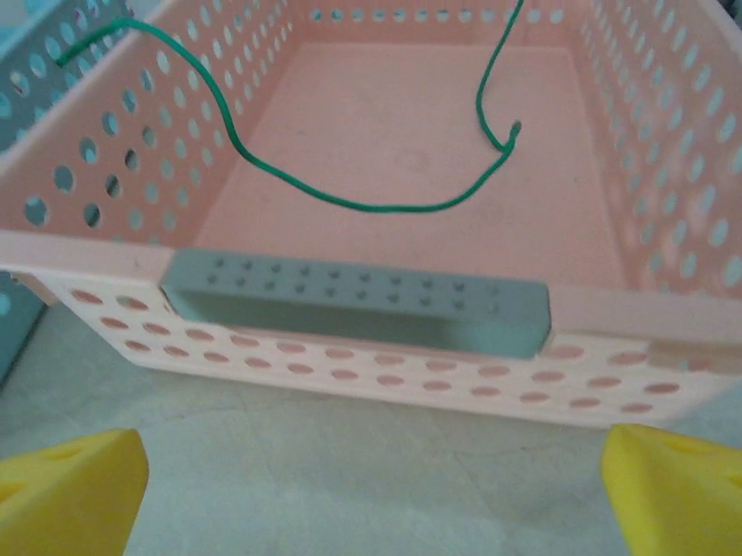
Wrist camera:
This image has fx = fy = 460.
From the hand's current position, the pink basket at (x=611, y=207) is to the right.
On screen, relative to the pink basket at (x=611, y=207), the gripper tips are lower.
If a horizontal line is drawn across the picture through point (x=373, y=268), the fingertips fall below it.
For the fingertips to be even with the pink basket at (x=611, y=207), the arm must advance 0.13 meters.
